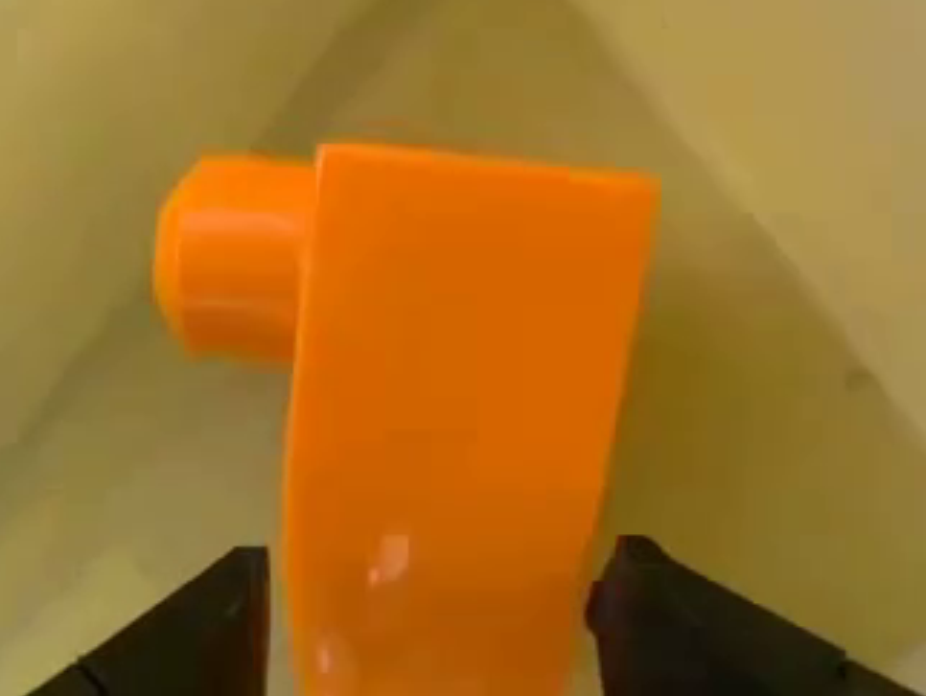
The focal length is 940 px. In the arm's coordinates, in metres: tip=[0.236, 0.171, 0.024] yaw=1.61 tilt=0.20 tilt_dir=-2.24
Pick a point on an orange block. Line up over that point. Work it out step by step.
Orange block: pixel (450, 498)
Spot straight below the gripper: (433, 579)
Error right in the picture ≈ 0.002 m
Error up in the picture ≈ 0.012 m
Picture right, in the arm's axes = (cos(yaw), sin(yaw)) = (cos(1.61), sin(1.61)) = (-0.039, 0.999)
Picture up, in the arm's axes = (-sin(yaw), cos(yaw)) = (-0.999, -0.039)
Move = error right × picture right + error up × picture up = 0.002 × (-0.039, 0.999) + 0.012 × (-0.999, -0.039) = (-0.012, 0.002) m
Target = tip + move = (0.236, 0.171) + (-0.012, 0.002) = (0.224, 0.173) m
Distance to move = √((-0.012)² + 0.002²) = 0.012 m
Lined up already (within 0.02 m)? 0.012 < 0.02, so yes
